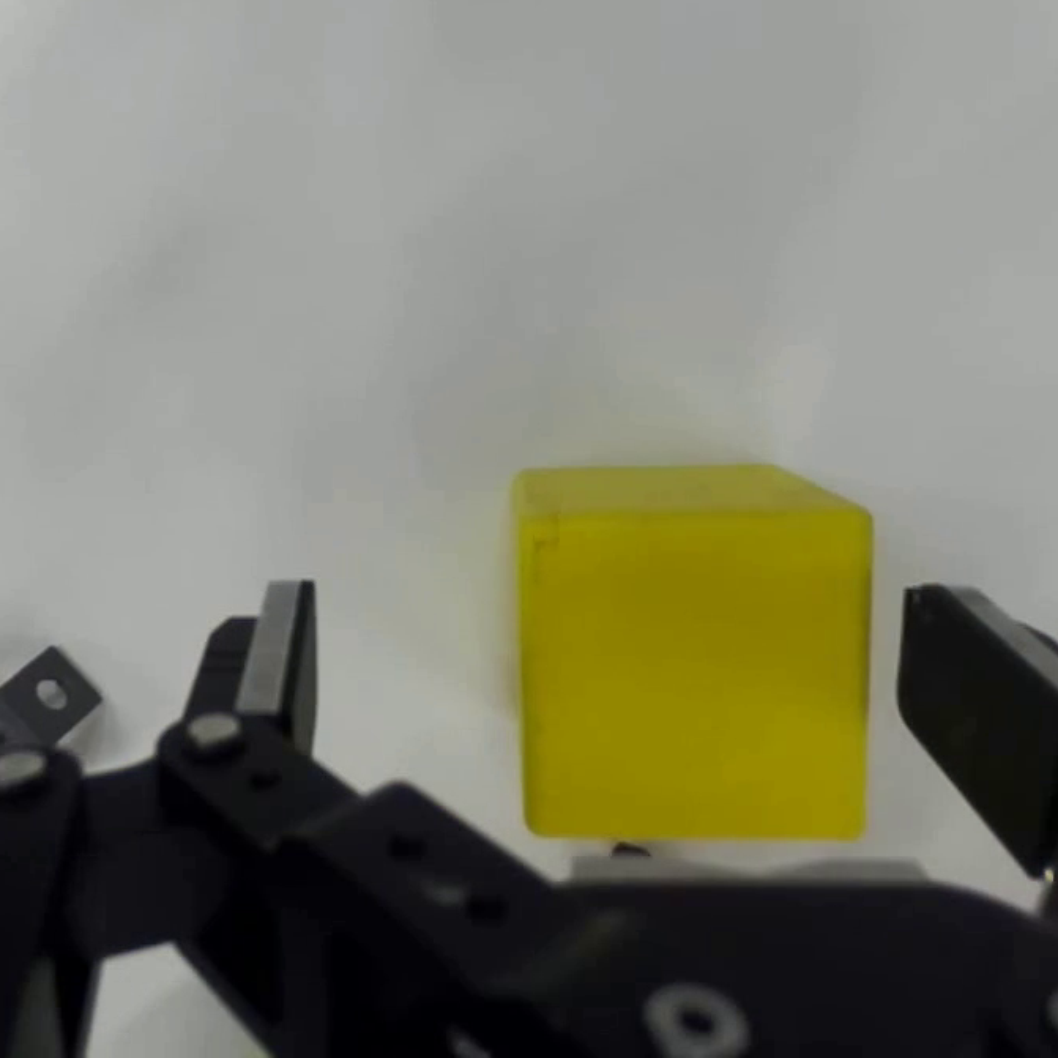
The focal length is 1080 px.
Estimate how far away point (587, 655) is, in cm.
15.7
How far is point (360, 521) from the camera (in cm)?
20.7
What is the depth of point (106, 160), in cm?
20.2
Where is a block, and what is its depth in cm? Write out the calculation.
Position in the image: (694, 670)
Edges: (518, 656), (870, 651)
Apparent size = sqrt((870 - 518)^2 + (656 - 651)^2) = 352 px
True size ≈ 5.0 cm
Distance = focal length * true size / apparent size = 1080 * 5.0 / 352 = 15.3 cm
